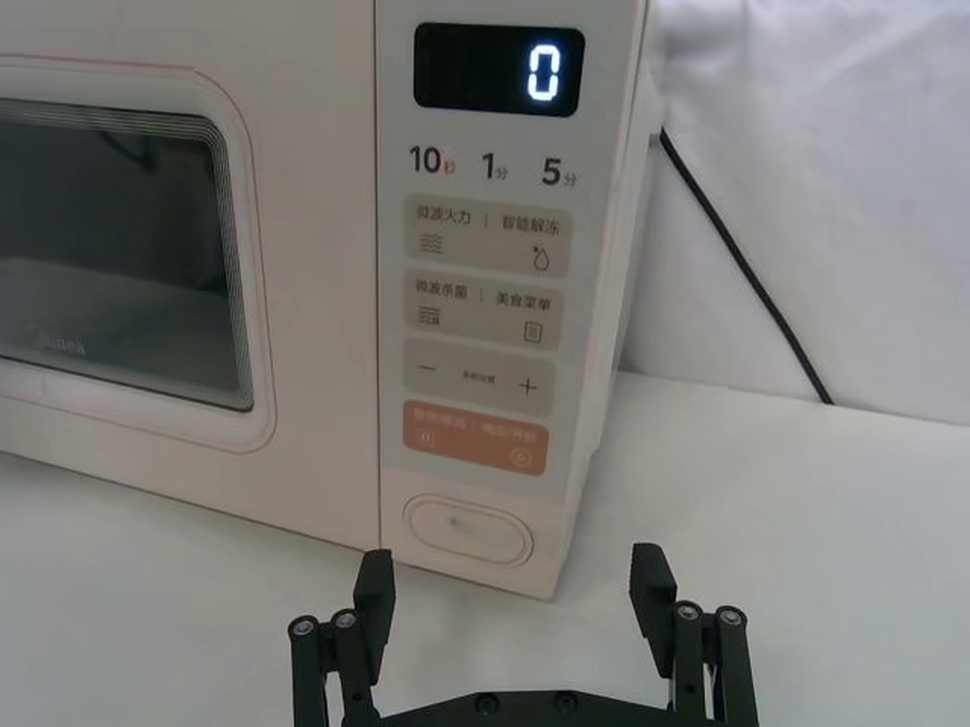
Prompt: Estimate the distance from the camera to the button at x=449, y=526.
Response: The button at x=449, y=526 is at a depth of 253 mm.

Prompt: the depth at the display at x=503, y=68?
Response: The depth of the display at x=503, y=68 is 177 mm.

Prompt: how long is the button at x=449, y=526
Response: The longest measurement of the button at x=449, y=526 is around 56 mm.

